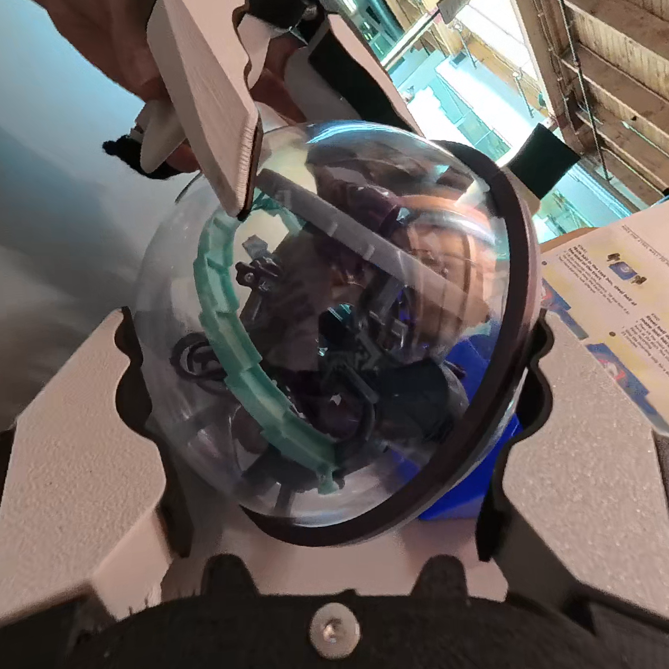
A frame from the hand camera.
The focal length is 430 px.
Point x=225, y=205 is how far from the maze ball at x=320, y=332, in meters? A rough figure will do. 0.04 m
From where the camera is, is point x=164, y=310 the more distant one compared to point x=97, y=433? yes
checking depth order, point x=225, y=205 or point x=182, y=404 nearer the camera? point x=225, y=205
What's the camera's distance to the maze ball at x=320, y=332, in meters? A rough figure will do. 0.12 m
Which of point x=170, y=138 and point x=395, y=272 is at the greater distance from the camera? point x=170, y=138
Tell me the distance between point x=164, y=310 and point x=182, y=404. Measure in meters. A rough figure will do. 0.03 m
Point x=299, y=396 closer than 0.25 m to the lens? yes
